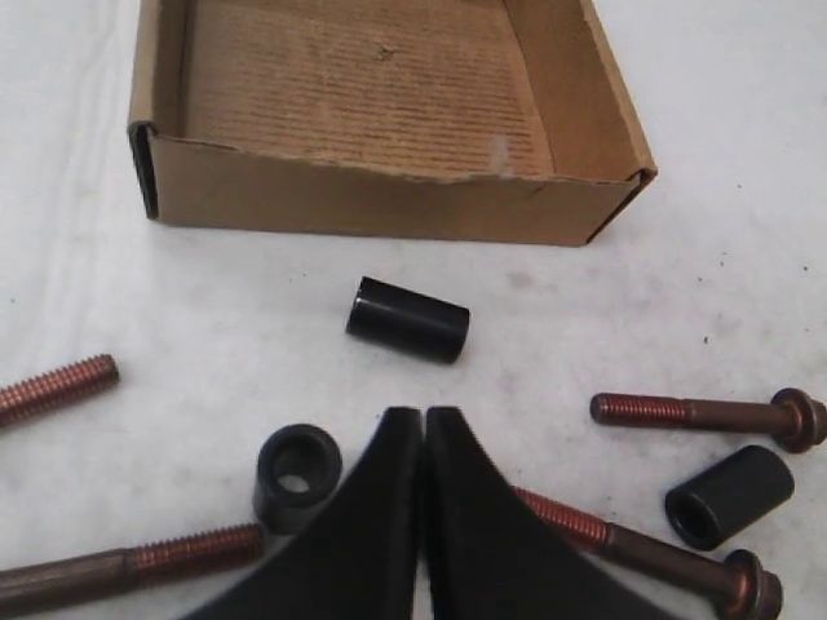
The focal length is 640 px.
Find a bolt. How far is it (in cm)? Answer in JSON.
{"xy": [648, 549], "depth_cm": 16.6}
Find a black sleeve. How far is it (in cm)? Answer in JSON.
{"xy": [407, 320], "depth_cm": 18.0}
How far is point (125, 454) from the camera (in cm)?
15.6
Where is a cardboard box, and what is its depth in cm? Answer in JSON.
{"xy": [389, 213], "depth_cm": 19.7}
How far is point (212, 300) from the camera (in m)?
0.18
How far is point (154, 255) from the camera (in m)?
0.19
